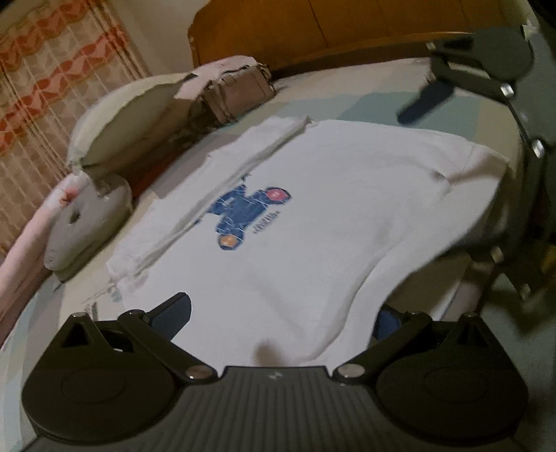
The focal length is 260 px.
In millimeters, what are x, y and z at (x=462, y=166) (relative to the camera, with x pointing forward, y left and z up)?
(204, -189, 69)

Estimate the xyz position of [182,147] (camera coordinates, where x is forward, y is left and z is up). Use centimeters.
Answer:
(73.8, 28.8, 26.7)

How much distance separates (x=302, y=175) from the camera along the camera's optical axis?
320 mm

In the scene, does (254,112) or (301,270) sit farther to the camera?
(254,112)

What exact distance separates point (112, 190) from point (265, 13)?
0.93 metres

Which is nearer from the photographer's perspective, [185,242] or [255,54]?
[185,242]

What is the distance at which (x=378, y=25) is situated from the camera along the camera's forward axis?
0.54 metres

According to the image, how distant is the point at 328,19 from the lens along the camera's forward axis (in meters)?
0.64

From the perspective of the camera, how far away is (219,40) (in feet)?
3.70

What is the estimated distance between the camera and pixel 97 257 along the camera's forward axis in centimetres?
48.5

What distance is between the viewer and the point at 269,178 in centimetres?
35.0

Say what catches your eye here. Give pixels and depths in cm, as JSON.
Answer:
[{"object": "bed", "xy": [378, 101], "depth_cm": 39.4}, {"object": "wooden headboard", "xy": [347, 31], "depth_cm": 63.2}, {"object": "white shirt", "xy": [313, 223], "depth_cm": 24.7}]

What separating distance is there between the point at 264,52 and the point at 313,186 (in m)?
1.03

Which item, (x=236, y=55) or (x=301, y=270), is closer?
(x=301, y=270)

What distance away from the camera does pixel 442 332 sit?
78 millimetres

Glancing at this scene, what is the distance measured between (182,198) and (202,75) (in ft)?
2.27

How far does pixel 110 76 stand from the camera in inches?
67.02

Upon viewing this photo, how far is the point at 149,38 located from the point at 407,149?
2827 millimetres
